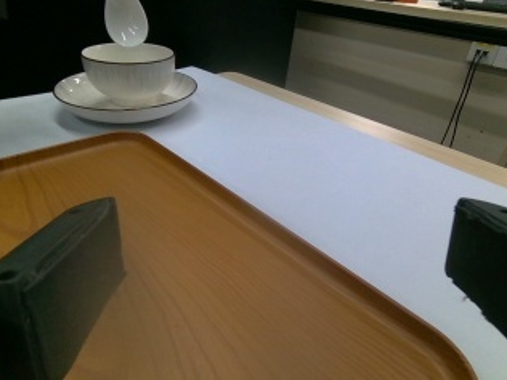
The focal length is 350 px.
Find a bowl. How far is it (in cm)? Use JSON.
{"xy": [127, 71], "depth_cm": 40.0}
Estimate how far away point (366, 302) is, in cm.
21.6
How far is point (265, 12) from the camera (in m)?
1.16
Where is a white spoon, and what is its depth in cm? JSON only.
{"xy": [125, 18], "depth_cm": 44.0}
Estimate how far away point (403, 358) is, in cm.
18.7
